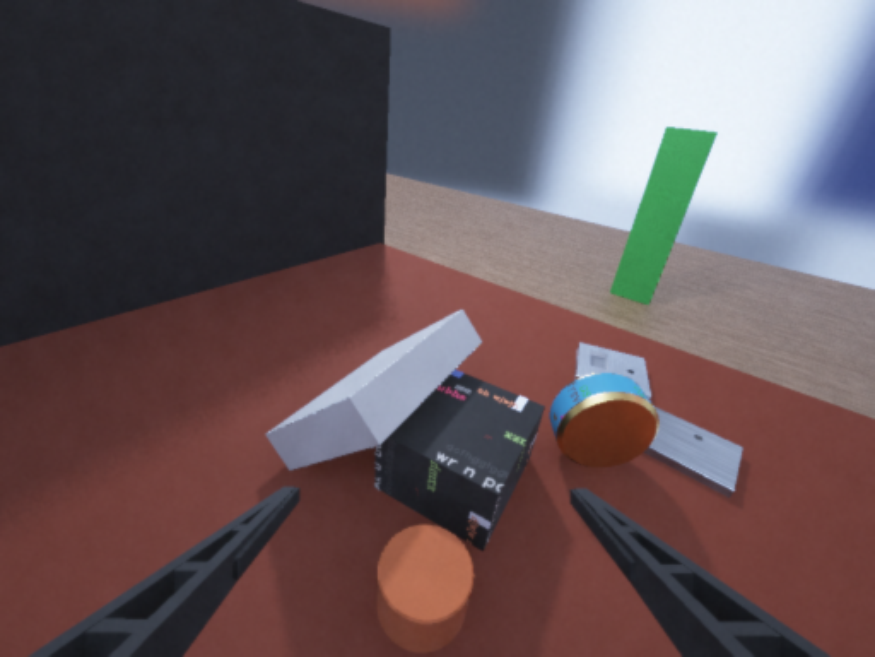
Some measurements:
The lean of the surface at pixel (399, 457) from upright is 0°.
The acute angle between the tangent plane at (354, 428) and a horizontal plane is 90°.
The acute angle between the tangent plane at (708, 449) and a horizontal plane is 2°.
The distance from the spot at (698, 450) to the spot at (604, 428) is 0.12 m.
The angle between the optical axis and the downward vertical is 61°.
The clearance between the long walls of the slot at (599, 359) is 0.02 m.
